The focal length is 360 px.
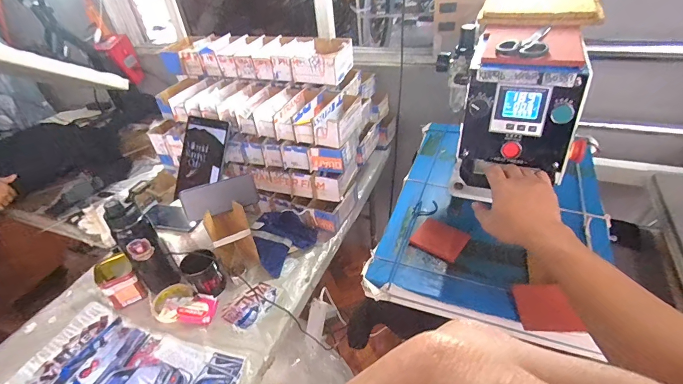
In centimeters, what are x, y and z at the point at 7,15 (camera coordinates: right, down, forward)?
(-192.6, -101.6, 206.0)

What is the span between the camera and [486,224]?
0.510 metres

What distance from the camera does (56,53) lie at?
162.1 cm

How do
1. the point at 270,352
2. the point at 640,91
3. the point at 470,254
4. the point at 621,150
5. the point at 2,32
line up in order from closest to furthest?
the point at 470,254 → the point at 270,352 → the point at 640,91 → the point at 621,150 → the point at 2,32

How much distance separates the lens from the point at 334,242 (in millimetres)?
1026

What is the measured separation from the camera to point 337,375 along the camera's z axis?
3.390 feet

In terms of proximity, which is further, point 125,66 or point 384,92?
point 125,66

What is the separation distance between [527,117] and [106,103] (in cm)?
223.5

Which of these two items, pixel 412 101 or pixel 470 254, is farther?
pixel 412 101

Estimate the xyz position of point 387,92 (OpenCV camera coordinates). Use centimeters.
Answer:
(18.3, -39.2, 140.8)

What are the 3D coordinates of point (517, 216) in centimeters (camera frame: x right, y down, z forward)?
(23.3, 3.3, 47.4)

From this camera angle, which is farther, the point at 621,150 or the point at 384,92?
the point at 384,92

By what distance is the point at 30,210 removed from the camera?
55.04 inches

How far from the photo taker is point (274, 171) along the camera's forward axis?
3.459ft

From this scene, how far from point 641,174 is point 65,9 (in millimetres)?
2352

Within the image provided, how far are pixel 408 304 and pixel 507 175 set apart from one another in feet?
0.955

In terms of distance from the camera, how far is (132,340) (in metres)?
0.838

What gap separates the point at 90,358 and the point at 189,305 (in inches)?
9.22

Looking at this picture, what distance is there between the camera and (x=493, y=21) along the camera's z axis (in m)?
0.689

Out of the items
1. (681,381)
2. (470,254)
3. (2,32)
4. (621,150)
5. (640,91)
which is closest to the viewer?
(681,381)

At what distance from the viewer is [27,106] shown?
2062 millimetres

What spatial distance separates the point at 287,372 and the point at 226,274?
411mm

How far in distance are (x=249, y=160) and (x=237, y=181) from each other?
204 millimetres
